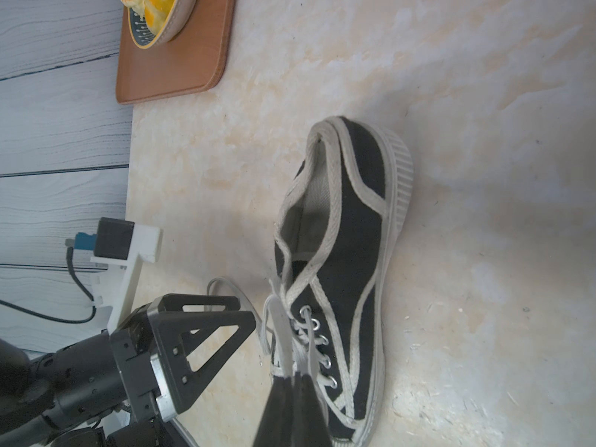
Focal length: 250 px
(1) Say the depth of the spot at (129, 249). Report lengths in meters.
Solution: 0.194 m
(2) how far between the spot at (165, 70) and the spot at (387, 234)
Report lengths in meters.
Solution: 0.428 m
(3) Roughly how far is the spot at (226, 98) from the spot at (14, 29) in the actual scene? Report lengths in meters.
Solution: 0.415 m
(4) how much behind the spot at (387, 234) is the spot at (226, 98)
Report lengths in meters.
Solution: 0.162 m
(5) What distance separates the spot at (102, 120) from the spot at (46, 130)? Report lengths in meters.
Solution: 0.091 m
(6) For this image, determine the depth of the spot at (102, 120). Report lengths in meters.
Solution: 0.504 m
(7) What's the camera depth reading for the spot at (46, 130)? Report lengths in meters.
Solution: 0.456 m
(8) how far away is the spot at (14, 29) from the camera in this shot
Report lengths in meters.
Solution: 0.415 m
